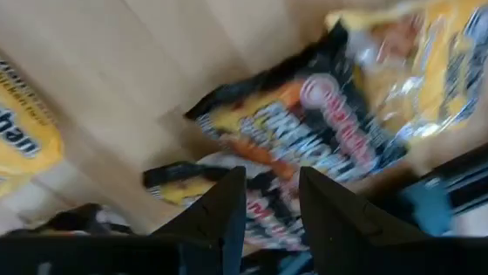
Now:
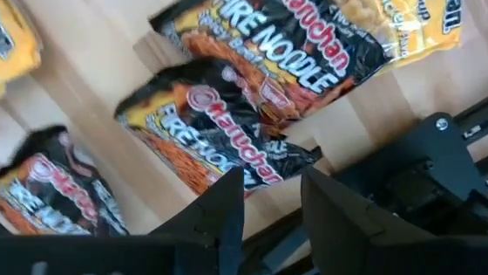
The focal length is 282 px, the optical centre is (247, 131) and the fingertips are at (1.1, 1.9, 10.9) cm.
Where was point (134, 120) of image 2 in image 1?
[169, 197]
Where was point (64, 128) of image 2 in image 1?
[100, 207]
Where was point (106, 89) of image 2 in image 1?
[131, 154]
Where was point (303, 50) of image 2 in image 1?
[338, 152]
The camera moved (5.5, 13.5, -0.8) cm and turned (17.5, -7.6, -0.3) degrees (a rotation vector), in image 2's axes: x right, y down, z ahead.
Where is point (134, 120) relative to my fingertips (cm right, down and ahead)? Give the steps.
In image 1: (169, 197)
Lens distortion: small
Corrected for the turn = (169, 197) rotated by (-17.5, 7.6, 0.3) degrees = (200, 294)
Parallax in y = 294 - 120 = 174 px
Pixels from centre = 294 - 131 = 163 px
Depth = (focal length * move down - pixels from centre * move ahead) / parallax = (282 * 13.5 - 163 * (-0.8)) / 174 = (3807 - (-130.4)) / 174 = 3937.4 / 174 = 22.6 cm
Right of the camera = (x - centre x) * depth / focal length = (134 - 247) * 22.6 / 282 = -9.1 cm
Down from the camera = (y - centre y) * depth / focal length = (120 - 131) * 22.6 / 282 = -0.9 cm
From the fingertips = (right, down, depth) - fingertips = (-9.1, -0.9, 22.6) - (1.1, 1.9, 10.9) = (-10.2, -2.8, 11.7) cm
Between the fingers? no
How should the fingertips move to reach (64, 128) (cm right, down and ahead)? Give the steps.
In image 1: (100, 207)
Lens distortion: small
Corrected for the turn = (100, 207) rotated by (-17.5, 7.6, 0.3) degrees = (128, 302)
Parallax in y = 302 - 128 = 174 px
Pixels from centre = 302 - 131 = 171 px
Depth = (focal length * move down - pixels from centre * move ahead) / parallax = (282 * 13.5 - 171 * (-0.8)) / 174 = (3807 - (-136.8)) / 174 = 3943.8 / 174 = 22.7 cm
Right of the camera ~ -14.9 cm
Down from the camera ~ -0.2 cm
From the fingertips = (right, down, depth) - fingertips = (-14.9, -0.2, 22.7) - (1.1, 1.9, 10.9) = (-16.0, -2.1, 11.8) cm
Between the fingers? no
